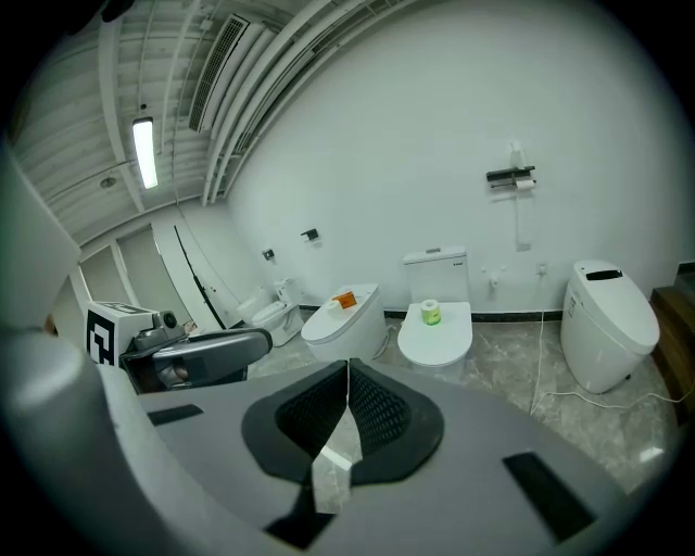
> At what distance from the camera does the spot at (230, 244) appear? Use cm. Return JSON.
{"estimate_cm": 279.8}
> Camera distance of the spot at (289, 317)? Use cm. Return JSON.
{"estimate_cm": 191.7}
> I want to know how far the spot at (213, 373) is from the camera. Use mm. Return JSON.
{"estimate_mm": 104}
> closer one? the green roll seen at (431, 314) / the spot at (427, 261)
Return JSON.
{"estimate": "green roll seen at (431, 314)"}
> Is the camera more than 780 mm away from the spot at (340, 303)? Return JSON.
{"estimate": true}
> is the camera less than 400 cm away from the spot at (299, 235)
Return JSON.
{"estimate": true}
